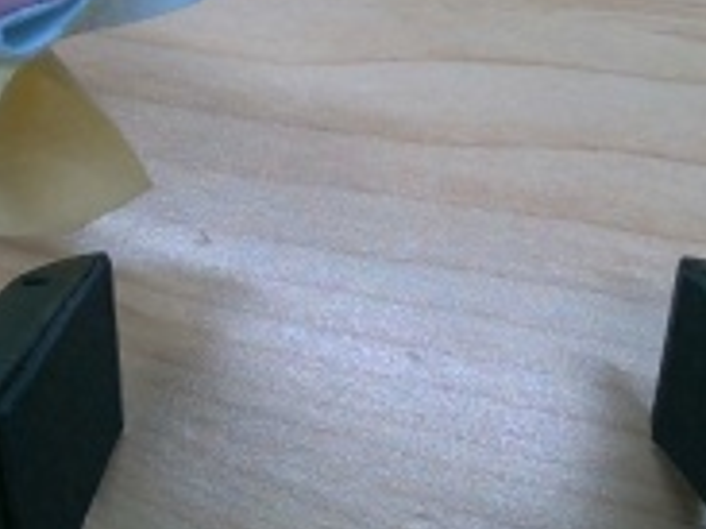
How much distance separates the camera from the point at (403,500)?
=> It's roughly 3.8 in from the lens.
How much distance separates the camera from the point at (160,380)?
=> It's roughly 4.1 in from the lens.
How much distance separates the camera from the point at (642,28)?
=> It's roughly 5.4 in from the lens.
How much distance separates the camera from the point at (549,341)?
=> It's roughly 4.2 in from the lens.
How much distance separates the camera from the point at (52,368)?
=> It's roughly 2.7 in from the lens.
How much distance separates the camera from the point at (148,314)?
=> It's roughly 4.3 in from the lens.
